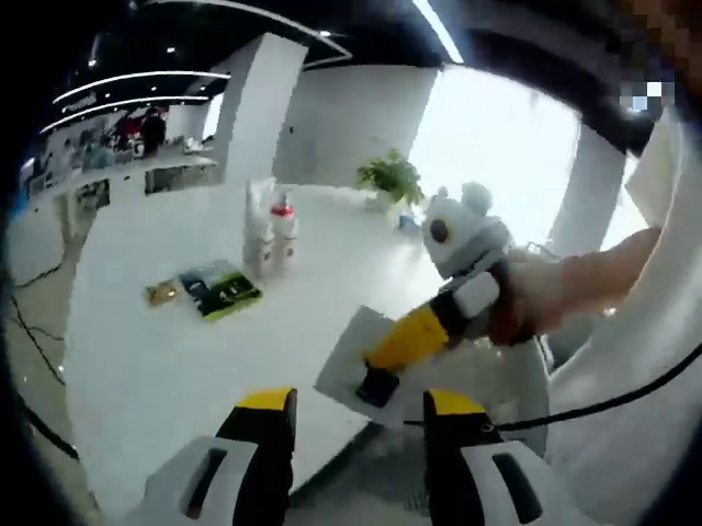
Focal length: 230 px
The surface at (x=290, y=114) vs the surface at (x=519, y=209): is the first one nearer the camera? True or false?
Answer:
False
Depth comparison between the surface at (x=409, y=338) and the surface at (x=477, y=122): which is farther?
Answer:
The surface at (x=477, y=122)
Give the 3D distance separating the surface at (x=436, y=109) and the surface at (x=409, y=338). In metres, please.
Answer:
2.85 m
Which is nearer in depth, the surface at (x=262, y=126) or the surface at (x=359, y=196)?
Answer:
The surface at (x=359, y=196)
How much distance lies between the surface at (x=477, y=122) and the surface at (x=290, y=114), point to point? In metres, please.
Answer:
2.74 m
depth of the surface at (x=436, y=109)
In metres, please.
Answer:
1.95 m
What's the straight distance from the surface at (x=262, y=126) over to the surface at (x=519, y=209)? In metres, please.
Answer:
3.04 m
